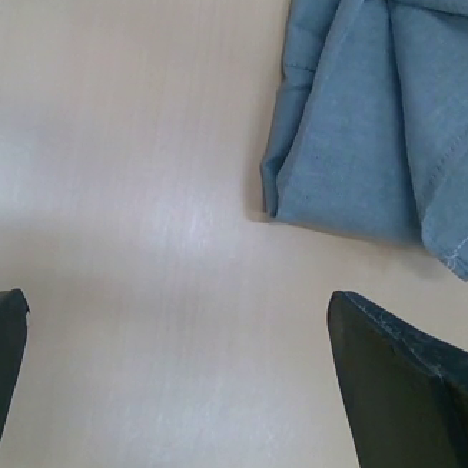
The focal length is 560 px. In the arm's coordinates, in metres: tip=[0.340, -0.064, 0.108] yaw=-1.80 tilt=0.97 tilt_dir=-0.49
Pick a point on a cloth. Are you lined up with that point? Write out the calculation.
Cloth: pixel (462, 110)
Where the gripper would land if lowered vertically: (104, 287)
Offset right in the picture ≈ 0.140 m
Offset up in the picture ≈ 0.074 m
Picture right, in the arm's axes = (cos(yaw), sin(yaw)) = (cos(-1.80), sin(-1.80)) = (-0.227, -0.974)
Picture up, in the arm's axes = (-sin(yaw), cos(yaw)) = (0.974, -0.227)
Move = offset right × picture right + offset up × picture up = 0.140 × (-0.227, -0.974) + 0.074 × (0.974, -0.227) = (0.040, -0.153) m
Goal = tip + move = (0.340, -0.064) + (0.040, -0.153) = (0.380, -0.217) m
Length of the move = √(0.040² + (-0.153)²) = 0.158 m
Lined up (within 0.02 m)? 0.158 ≥ 0.02, so no
